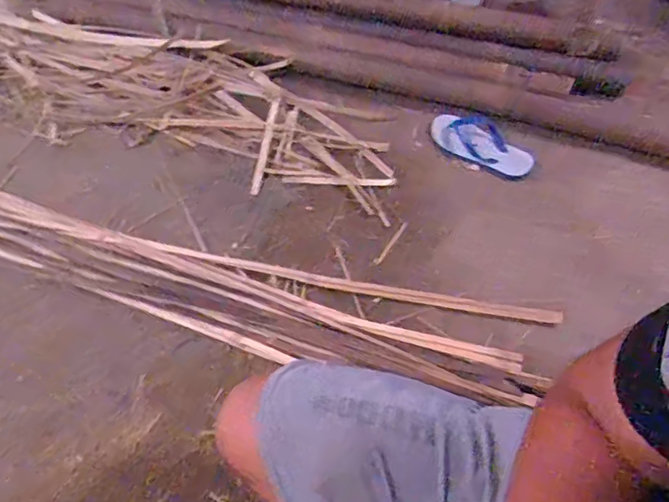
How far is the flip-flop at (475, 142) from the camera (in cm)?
124.5
